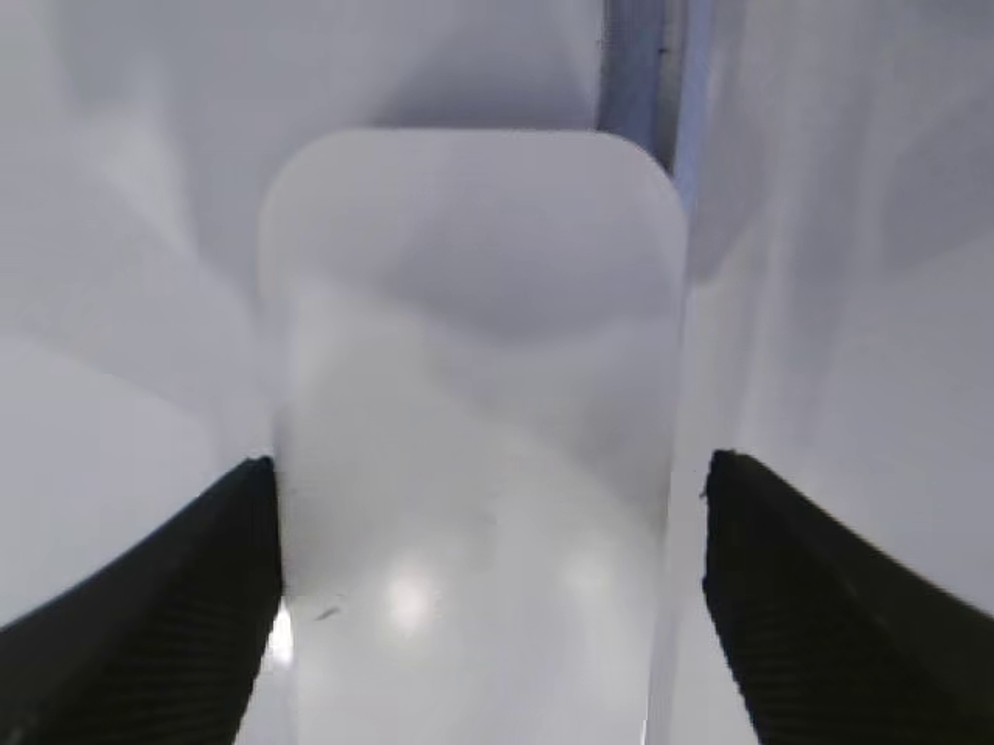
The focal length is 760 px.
fingertips to the flat white plastic eraser near (x=474, y=450), full move in tool frame pls
Reply in plain English.
Roughly 0.3 cm left, 1.1 cm up and 0.1 cm back.

